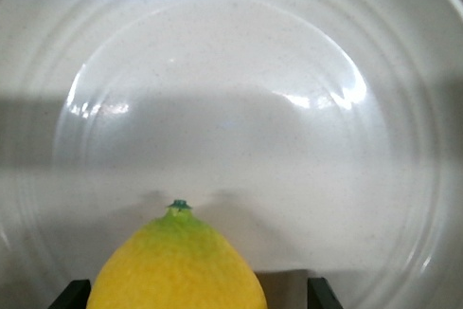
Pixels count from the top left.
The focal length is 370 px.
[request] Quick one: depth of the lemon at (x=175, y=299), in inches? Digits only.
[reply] 3.9
